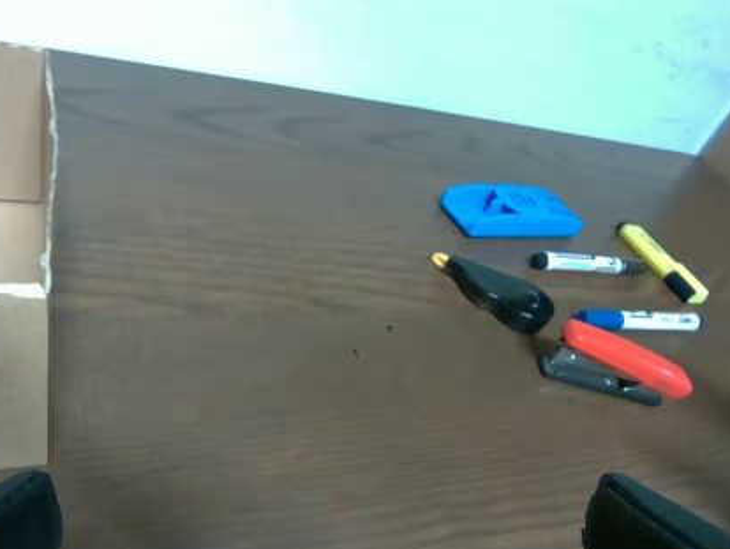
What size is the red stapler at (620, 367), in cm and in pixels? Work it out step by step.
Physical size ≈ 9.5 cm
Edges: (558, 347), (690, 391)
Size in the image = √((690 - 558)² + (391 - 347)²) = 139 px
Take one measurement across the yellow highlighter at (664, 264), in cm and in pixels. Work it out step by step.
Physical size ≈ 11.4 cm
Edges: (622, 222), (702, 302)
Size in the image = √((702 - 622)² + (302 - 222)²) = 113 px
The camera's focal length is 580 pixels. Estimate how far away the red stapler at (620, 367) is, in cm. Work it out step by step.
Depth = focal length · physical size / size in the image = 580 · 9.5 / 139 = 39.6 cm
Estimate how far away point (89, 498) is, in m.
0.236
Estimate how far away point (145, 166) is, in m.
0.429
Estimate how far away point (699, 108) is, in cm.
89.6
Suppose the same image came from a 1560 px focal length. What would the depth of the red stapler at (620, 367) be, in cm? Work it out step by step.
Depth = focal length · physical size / size in the image = 1560 · 9.5 / 139 = 106.6 cm
